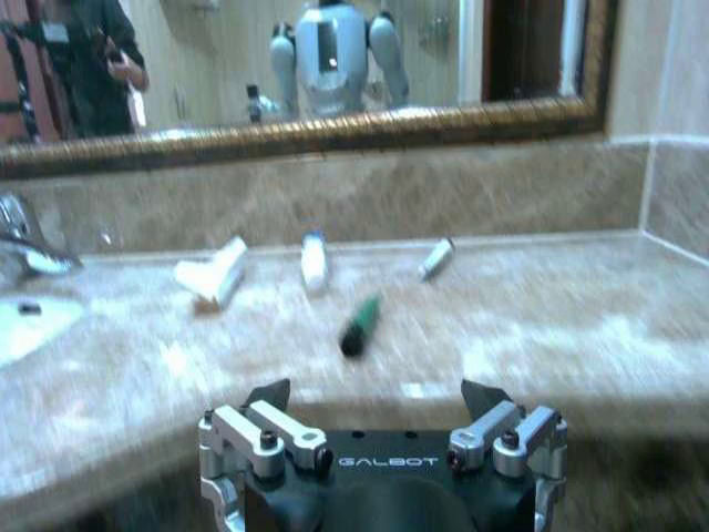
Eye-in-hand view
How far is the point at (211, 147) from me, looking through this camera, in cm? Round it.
67
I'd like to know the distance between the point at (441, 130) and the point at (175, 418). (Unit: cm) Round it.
52
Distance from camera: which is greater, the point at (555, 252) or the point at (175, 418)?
point at (555, 252)
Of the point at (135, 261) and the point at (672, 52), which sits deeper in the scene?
point at (135, 261)
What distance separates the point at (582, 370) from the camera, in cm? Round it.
33
